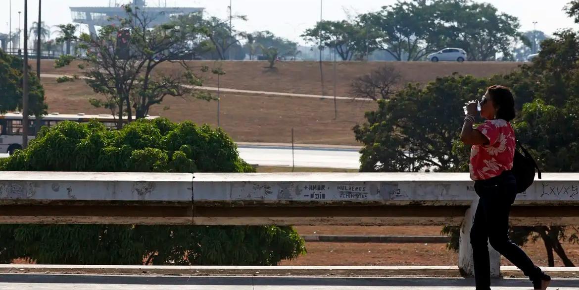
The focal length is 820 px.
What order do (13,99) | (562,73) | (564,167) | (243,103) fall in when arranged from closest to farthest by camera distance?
(564,167), (562,73), (13,99), (243,103)

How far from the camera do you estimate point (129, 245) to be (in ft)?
39.1

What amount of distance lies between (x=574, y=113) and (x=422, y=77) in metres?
59.2

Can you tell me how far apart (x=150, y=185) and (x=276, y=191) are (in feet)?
2.86

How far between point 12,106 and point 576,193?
5063 cm

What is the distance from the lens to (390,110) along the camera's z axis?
35.3 meters

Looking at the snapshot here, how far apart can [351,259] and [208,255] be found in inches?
369

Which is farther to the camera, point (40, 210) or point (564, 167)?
point (564, 167)

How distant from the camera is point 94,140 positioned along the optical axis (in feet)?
47.9

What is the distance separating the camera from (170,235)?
12719 mm

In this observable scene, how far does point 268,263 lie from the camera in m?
13.7

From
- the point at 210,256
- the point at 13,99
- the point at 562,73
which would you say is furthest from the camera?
the point at 13,99

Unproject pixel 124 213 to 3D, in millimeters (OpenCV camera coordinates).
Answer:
(-1183, 489, 5891)

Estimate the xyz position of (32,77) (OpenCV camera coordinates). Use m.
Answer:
(-16.58, -4.37, 53.03)

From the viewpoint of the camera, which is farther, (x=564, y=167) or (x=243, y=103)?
(x=243, y=103)

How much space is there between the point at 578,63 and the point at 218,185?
1086 inches

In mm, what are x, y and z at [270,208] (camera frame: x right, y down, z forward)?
(-133, 458, 5895)

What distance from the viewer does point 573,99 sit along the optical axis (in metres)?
24.6

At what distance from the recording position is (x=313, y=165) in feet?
138

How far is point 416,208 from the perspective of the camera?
234 inches

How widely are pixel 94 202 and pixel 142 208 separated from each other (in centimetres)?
34

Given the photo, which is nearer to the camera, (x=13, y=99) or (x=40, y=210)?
(x=40, y=210)

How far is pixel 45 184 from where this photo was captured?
18.6 ft
